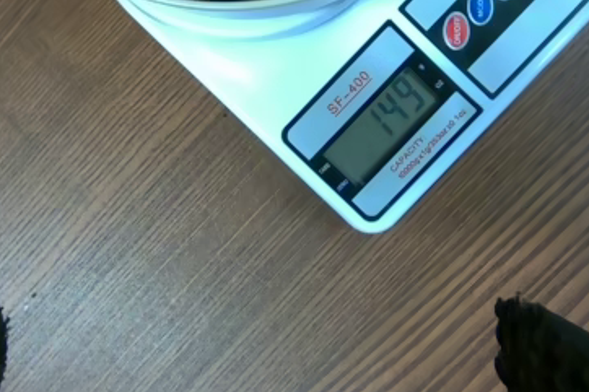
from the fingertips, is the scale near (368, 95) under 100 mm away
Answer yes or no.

no

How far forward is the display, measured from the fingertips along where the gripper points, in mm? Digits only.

136

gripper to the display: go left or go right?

right

